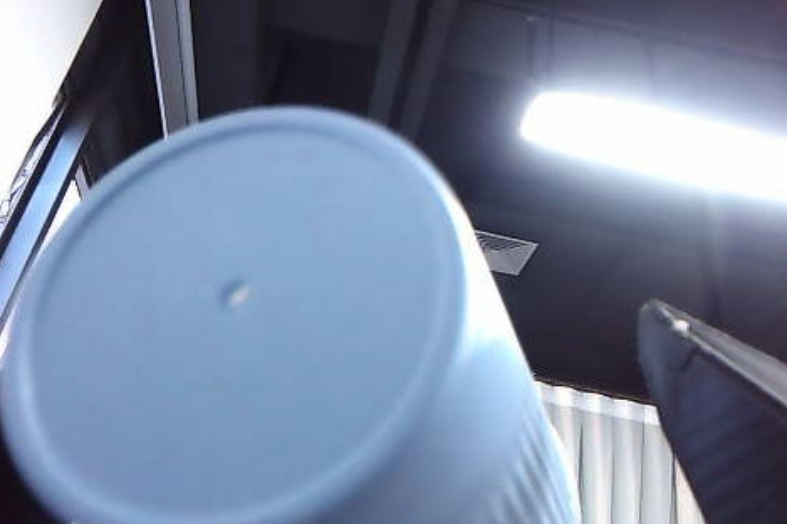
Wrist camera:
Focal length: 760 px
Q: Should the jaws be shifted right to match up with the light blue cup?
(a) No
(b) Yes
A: a
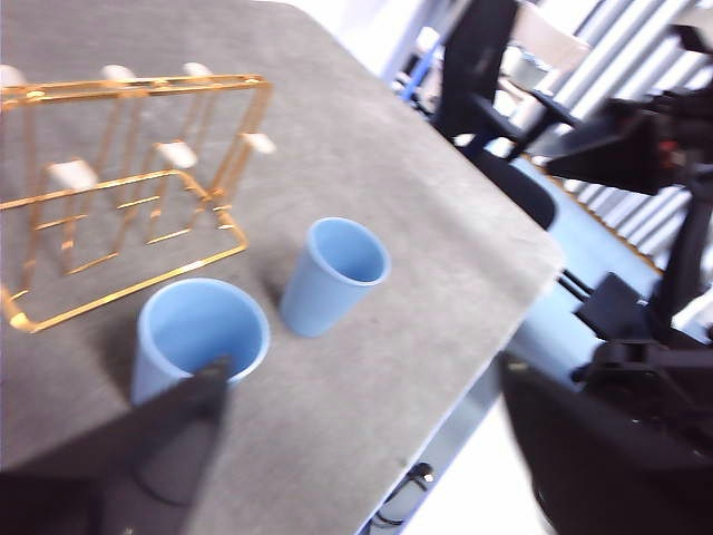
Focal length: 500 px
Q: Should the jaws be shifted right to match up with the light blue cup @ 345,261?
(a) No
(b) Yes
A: a
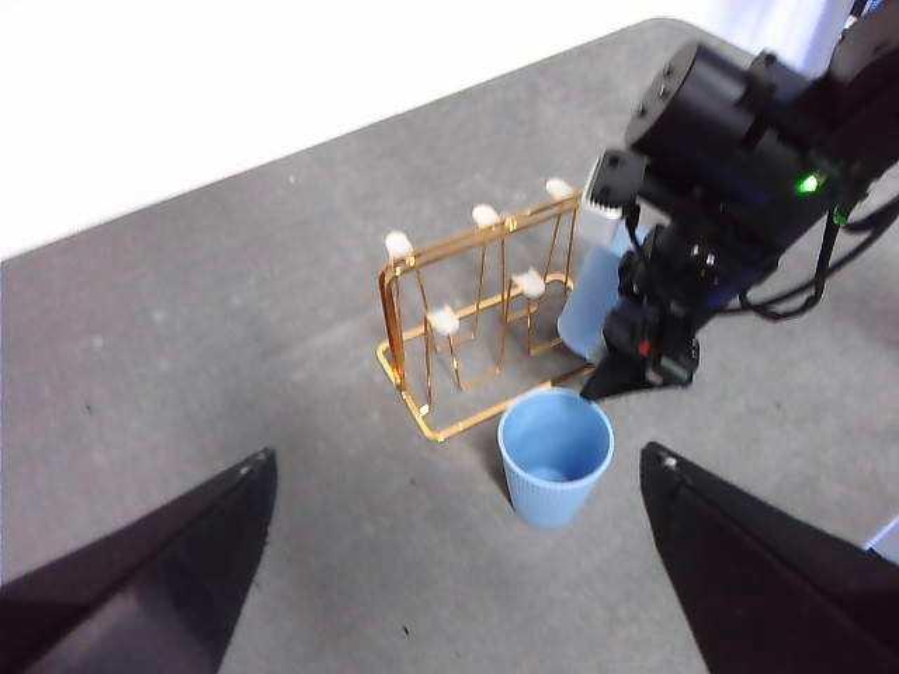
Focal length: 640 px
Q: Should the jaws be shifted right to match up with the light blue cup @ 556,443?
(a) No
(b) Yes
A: b
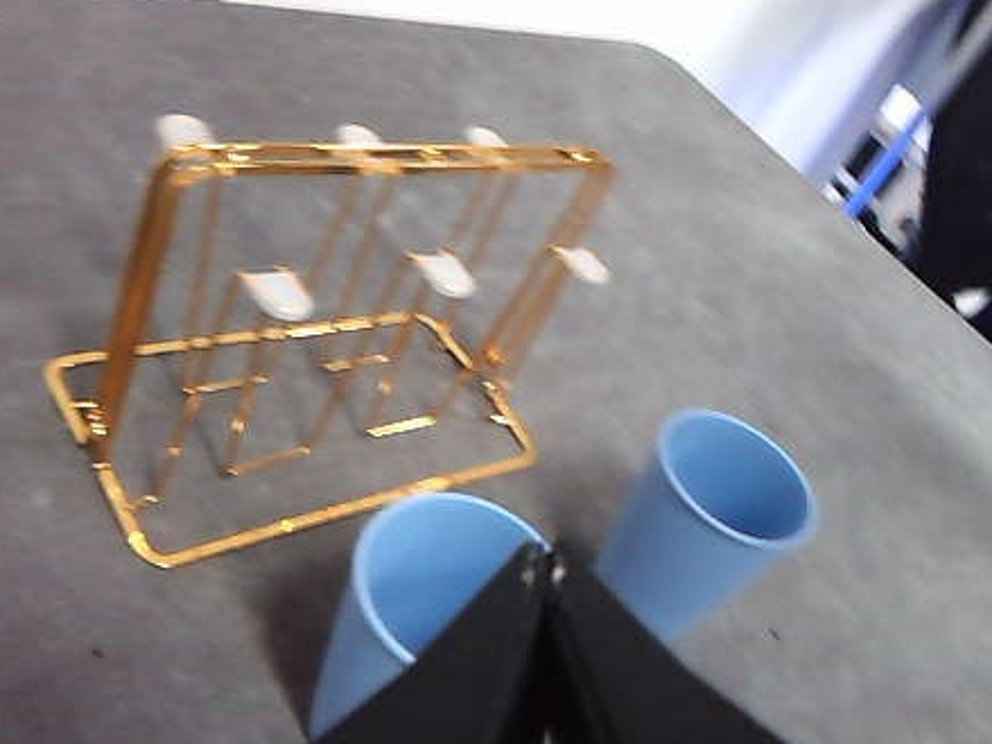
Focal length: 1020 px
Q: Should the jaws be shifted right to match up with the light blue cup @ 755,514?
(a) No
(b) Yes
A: b
